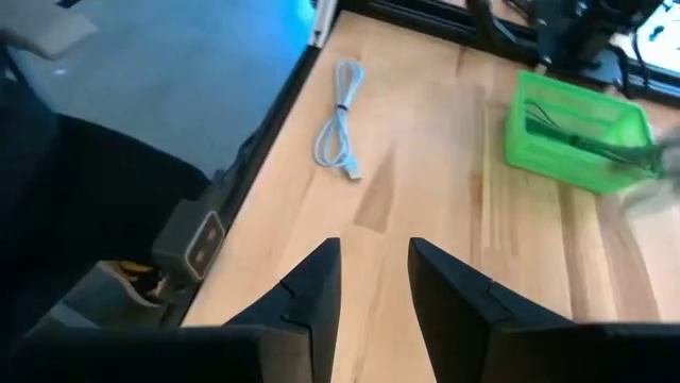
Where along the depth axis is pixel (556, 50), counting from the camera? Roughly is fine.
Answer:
Around 51 cm.
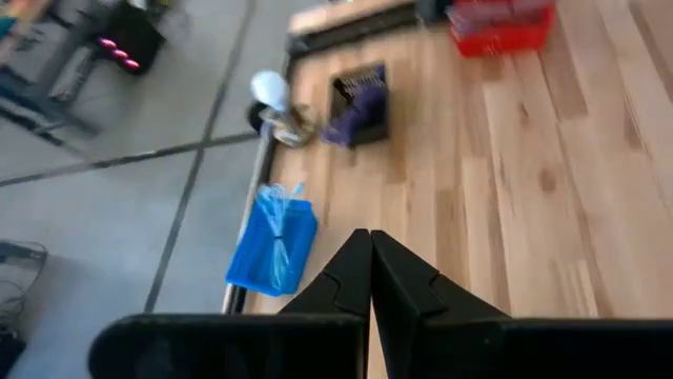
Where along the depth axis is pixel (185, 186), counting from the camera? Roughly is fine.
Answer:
Around 210 cm.
